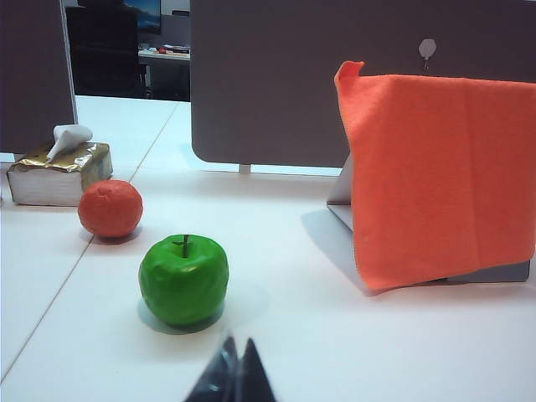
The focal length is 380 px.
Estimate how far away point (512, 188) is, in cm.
44.1
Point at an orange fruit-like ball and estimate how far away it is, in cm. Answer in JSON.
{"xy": [110, 208], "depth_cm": 44.3}
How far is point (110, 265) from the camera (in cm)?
42.9
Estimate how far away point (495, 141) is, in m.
0.432
